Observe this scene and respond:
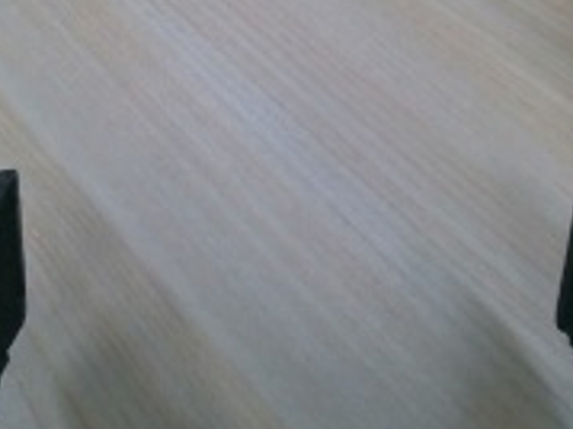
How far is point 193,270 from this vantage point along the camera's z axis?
0.387 ft

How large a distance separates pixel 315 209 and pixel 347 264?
1.1 cm

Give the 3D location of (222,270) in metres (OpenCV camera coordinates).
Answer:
(-0.011, 0.009, 0.118)

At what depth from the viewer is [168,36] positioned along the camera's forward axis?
0.458 ft

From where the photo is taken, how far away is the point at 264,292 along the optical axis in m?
0.117

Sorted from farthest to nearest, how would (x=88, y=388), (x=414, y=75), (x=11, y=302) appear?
(x=414, y=75) → (x=88, y=388) → (x=11, y=302)

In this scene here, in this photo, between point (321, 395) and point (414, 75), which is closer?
point (321, 395)

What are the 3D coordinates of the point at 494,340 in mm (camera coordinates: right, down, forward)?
(33, 20, 116)

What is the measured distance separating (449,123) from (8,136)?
8.4 centimetres

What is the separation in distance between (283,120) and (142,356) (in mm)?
51

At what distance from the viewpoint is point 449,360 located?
115 millimetres

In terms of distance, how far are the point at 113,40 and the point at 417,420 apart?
0.300 ft

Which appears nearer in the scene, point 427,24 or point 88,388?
point 88,388

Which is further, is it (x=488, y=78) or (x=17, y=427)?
(x=488, y=78)

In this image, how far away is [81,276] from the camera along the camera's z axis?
0.116 meters

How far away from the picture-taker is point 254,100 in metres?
0.134

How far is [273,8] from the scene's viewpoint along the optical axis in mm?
145

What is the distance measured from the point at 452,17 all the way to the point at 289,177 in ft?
0.172

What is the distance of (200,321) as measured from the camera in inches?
4.50

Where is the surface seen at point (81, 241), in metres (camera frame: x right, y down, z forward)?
(-0.036, 0.005, 0.119)

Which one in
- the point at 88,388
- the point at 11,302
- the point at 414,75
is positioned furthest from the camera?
the point at 414,75

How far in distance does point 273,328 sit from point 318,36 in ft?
0.203

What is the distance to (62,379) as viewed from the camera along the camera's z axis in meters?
0.109
